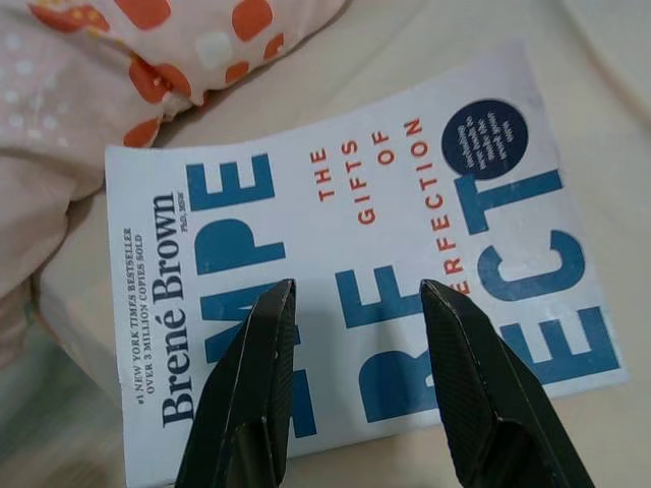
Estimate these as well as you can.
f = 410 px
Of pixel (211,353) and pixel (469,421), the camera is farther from pixel (211,353).
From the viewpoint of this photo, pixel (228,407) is seven centimetres away.
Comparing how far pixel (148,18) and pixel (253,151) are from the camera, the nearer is pixel (253,151).
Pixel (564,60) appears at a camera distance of twenty-nine centimetres.
